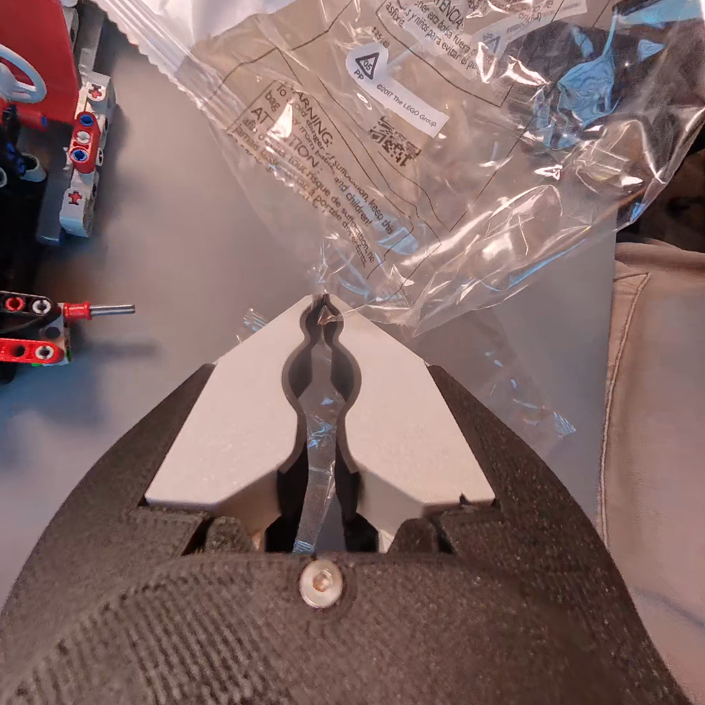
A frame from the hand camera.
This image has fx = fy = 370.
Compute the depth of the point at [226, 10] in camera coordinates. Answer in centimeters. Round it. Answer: 8 centimeters.
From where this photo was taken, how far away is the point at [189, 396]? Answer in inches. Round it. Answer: 3 inches.
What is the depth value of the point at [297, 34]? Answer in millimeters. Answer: 93 millimeters.
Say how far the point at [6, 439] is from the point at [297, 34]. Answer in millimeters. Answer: 172 millimeters.
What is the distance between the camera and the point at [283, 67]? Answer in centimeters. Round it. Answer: 9 centimeters.
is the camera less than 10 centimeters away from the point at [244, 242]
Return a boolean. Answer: False
